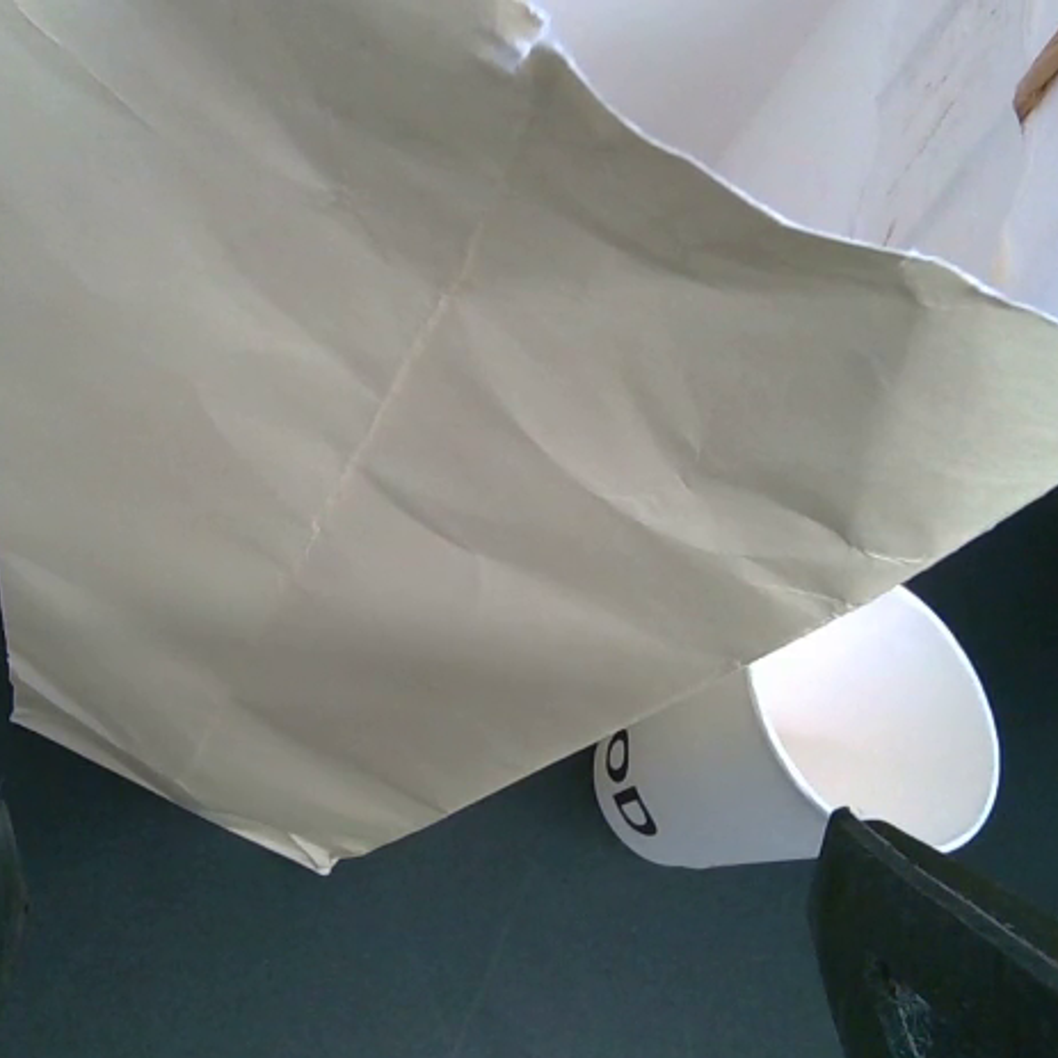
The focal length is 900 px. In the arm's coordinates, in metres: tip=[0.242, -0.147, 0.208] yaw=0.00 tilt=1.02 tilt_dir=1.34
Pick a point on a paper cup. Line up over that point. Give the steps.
Paper cup: pixel (864, 718)
Where the gripper would land: (177, 994)
Gap right in the picture ≈ 0.196 m
Gap up in the picture ≈ 0.082 m
Picture right, in the arm's axes = (cos(yaw), sin(yaw)) = (cos(0.00), sin(0.00)) = (1.000, 0.000)
Picture up, in the arm's axes = (-sin(yaw), cos(yaw)) = (0.000, 1.000)
Move = gap right × picture right + gap up × picture up = 0.196 × (1.000, 0.000) + 0.082 × (0.000, 1.000) = (0.196, 0.082) m
Goal = tip + move = (0.242, -0.147) + (0.196, 0.082) = (0.438, -0.065) m
Length of the move = √(0.196² + 0.082²) = 0.212 m
Already lined up (within 0.02 m)? 0.212 ≥ 0.02, so no
